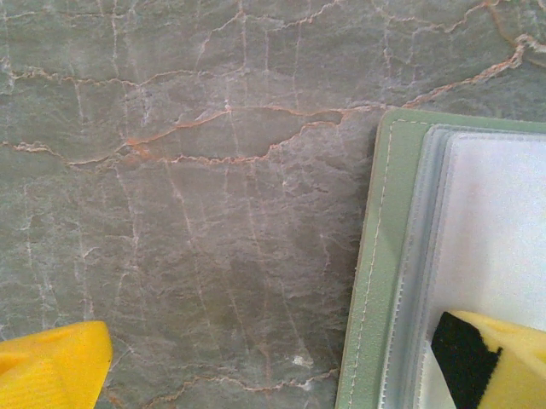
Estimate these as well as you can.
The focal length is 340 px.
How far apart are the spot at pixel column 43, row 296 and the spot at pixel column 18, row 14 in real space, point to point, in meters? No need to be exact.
about 0.10 m
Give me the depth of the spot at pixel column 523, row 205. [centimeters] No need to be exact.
about 9 cm
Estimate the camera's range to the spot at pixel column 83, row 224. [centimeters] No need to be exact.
about 12 cm
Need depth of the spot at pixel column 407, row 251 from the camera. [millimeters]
about 100 mm
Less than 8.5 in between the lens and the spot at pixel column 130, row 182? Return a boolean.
true
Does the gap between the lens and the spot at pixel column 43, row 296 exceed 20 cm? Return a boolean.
false
